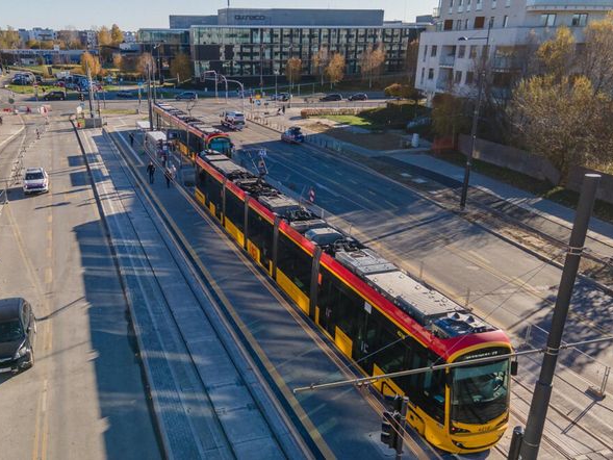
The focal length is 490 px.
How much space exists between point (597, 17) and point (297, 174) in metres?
35.6

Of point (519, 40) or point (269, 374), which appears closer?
point (269, 374)

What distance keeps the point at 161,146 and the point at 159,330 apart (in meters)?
29.2

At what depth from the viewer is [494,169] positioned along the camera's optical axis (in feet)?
139

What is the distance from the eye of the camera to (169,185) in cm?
3495

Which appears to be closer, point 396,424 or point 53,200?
point 396,424

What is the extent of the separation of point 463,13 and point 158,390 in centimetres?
6296

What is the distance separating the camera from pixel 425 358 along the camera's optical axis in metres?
11.6

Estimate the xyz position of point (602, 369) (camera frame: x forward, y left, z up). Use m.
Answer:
(16.29, -9.72, -4.61)

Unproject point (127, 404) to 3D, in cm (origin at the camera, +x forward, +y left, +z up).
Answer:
(1340, 493, -480)

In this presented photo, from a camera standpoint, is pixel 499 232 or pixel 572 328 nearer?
pixel 572 328

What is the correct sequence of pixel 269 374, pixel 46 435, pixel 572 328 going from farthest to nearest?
pixel 572 328, pixel 269 374, pixel 46 435

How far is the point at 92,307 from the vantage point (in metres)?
18.5

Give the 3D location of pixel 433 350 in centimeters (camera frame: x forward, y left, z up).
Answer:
(1132, -292, -277)

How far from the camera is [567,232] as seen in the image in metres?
28.9

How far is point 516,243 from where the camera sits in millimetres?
27388

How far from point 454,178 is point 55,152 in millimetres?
37278

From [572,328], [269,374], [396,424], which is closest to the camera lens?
[396,424]

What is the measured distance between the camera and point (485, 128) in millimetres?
47886

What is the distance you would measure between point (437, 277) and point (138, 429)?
14727mm

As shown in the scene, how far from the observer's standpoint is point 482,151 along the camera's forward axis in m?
44.9

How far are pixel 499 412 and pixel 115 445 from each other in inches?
365

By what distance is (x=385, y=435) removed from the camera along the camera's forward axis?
8.98 meters
